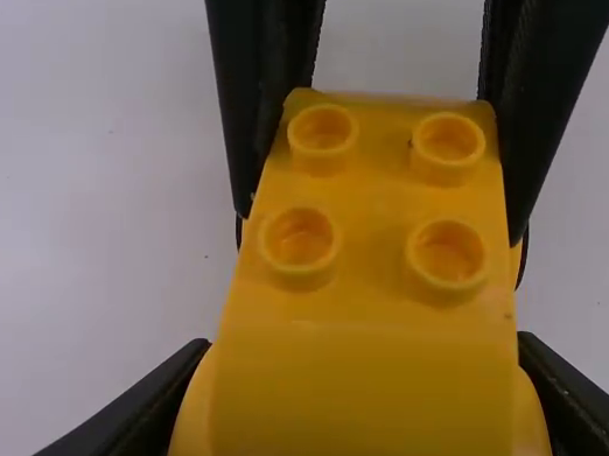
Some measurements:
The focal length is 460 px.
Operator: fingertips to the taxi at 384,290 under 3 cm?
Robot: No.
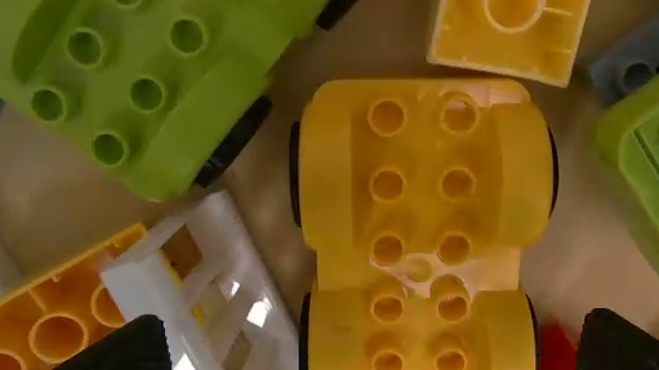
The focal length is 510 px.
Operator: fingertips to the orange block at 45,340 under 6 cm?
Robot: No.
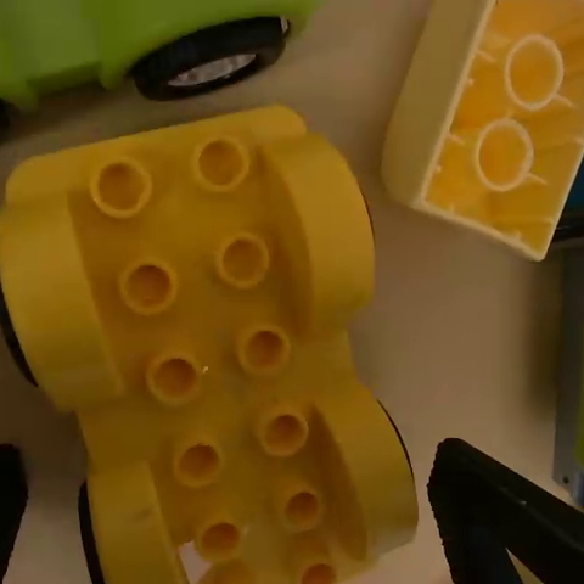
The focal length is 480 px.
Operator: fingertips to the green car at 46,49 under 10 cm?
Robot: Yes.
